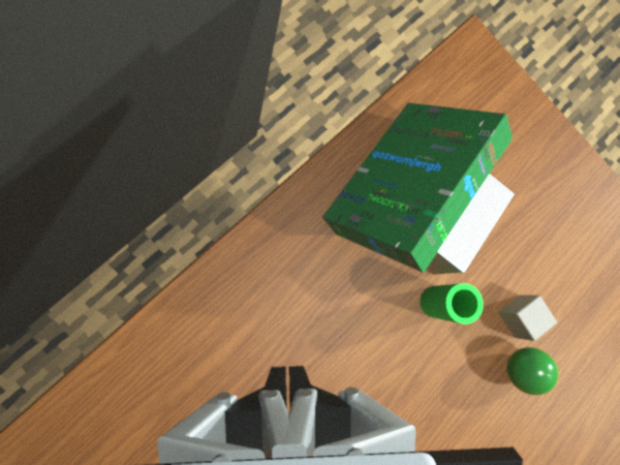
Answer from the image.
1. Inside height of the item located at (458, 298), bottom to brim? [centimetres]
5 centimeters
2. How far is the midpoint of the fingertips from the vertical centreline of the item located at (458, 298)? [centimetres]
16 centimeters
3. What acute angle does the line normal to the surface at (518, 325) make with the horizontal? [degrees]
1°
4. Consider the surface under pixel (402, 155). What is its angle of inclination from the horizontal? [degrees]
50°
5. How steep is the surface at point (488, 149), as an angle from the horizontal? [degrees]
39°
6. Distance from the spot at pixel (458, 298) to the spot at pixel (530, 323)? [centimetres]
7 centimeters
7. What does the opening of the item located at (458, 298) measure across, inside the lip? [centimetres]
2 centimeters
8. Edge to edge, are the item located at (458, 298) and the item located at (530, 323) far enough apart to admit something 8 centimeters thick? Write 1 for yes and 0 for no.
0
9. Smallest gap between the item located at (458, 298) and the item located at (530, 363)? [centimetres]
6 centimeters
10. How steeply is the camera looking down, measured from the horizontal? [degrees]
77°
